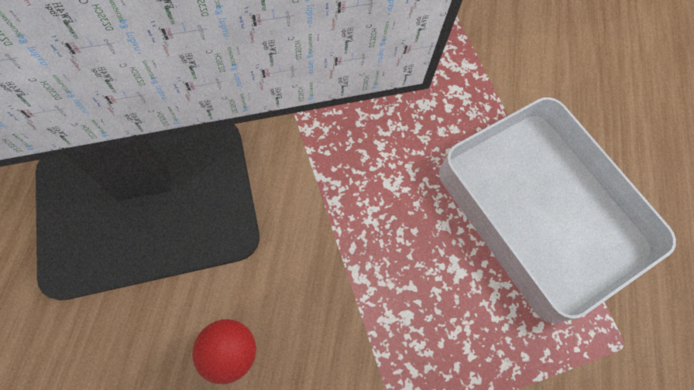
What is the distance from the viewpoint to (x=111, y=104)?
1.089 feet

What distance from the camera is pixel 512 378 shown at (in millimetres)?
461

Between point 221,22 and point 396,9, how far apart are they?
4.50 inches

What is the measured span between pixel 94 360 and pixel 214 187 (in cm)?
20.2

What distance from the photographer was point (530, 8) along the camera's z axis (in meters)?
0.640

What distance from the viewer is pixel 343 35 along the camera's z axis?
0.324m

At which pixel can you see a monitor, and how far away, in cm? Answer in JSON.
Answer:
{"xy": [173, 85], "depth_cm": 32.9}

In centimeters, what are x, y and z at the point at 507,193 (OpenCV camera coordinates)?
(18.2, -0.2, 53.2)

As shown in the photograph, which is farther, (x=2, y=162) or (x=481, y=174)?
(x=481, y=174)

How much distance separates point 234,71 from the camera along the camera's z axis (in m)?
0.331

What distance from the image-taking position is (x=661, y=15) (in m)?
0.649

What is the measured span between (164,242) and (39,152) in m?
0.153

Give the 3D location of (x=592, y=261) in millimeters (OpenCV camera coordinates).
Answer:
(266, 73, 507)

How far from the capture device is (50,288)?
0.458m

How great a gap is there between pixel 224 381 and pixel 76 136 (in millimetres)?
235

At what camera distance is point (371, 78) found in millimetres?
382

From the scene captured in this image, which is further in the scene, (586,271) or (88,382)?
(586,271)

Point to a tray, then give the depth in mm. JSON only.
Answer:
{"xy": [554, 210], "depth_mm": 527}

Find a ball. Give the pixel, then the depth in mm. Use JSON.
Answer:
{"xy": [224, 351], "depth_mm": 402}

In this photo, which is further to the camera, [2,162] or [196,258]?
[196,258]
